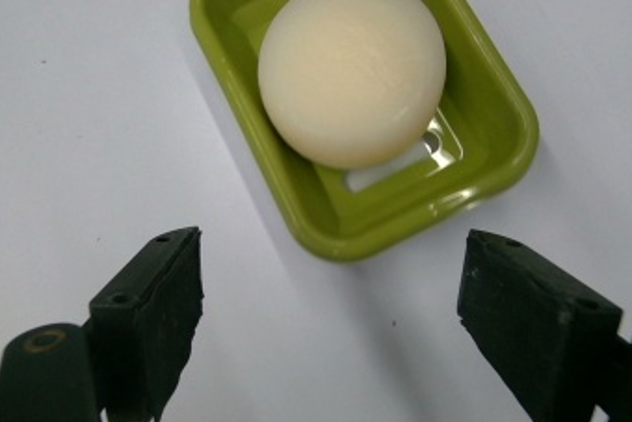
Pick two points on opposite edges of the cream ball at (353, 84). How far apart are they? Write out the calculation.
Real span ≈ 6.6 cm
Edges: (259, 84), (443, 84)
Span in pixels = 443 - 259 = 184 px
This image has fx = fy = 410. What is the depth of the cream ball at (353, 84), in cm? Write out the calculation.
Depth = focal length × real span / span in pixels = 410 × 6.6 / 184 = 14.7 cm
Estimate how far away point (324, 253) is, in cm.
14.1
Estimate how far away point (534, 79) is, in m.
0.171
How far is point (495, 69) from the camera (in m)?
0.139
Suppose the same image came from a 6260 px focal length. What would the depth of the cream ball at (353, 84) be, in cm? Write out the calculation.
Depth = focal length × real span / span in pixels = 6260 × 6.6 / 184 = 224.5 cm
